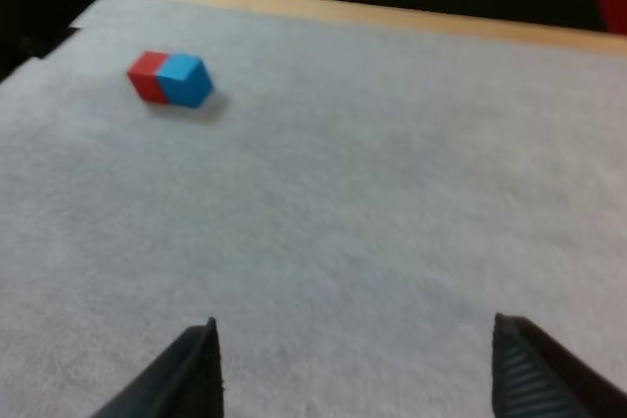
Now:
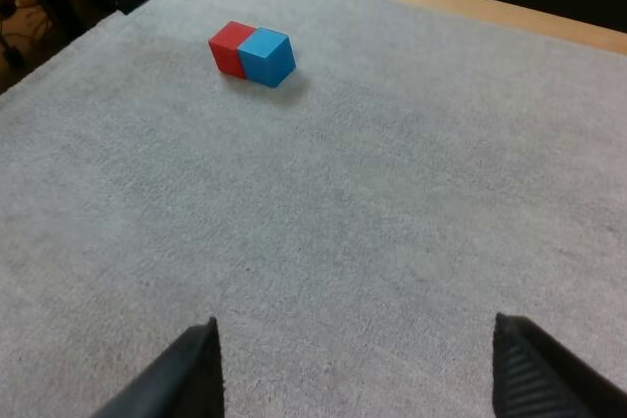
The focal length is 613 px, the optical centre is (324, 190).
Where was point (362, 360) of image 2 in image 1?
[309, 336]
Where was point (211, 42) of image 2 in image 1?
[128, 72]
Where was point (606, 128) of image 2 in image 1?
[495, 108]
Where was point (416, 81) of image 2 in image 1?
[327, 87]
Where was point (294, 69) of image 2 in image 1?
[212, 88]
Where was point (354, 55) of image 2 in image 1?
[268, 70]
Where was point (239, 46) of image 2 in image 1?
[156, 72]
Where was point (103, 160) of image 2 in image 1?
[36, 195]
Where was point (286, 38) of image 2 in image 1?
[200, 60]
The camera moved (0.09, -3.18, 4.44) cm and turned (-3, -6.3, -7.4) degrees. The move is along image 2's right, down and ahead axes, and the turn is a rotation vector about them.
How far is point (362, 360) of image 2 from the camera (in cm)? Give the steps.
Same point in image 1: (309, 336)
Lens distortion: small
Corrected for the turn = (309, 336) rotated by (3, 6.3, 7.4) degrees = (360, 304)
Parallax in y = 304 - 360 = -56 px
Pixels from centre = 304 - 190 = 114 px
Depth = (focal length · move down - pixels from centre · move ahead) / parallax = (613 · (-3.18) - 114 · 4.44) / (-56) = (-1949.34 - 506.16) / (-56) = -2455.5 / (-56) = 43.8 cm
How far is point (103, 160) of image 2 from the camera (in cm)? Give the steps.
Same point in image 1: (36, 195)
Lens distortion: small
Corrected for the turn = (36, 195) rotated by (3, 6.3, 7.4) degrees = (117, 132)
Parallax in y = 132 - 160 = -28 px
Pixels from centre = 132 - 190 = -58 px
Depth = (focal length · move down - pixels from centre · move ahead) / parallax = (613 · (-3.18) - (-58) · 4.44) / (-28) = (-1949.34 - (-257.52)) / (-28) = -1691.82 / (-28) = 60.4 cm
